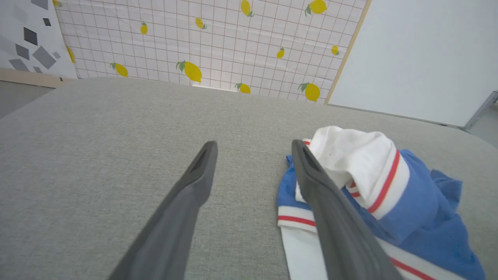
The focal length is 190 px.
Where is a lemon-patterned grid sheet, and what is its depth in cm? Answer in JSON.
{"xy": [255, 47], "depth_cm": 83.4}
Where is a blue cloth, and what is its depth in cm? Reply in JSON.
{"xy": [422, 228], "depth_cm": 16.1}
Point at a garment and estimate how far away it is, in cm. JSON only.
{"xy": [403, 196], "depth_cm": 14.7}
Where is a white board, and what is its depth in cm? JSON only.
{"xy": [419, 74], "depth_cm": 107.0}
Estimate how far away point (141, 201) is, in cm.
18.1
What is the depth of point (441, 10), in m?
0.875
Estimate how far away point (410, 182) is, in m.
0.152
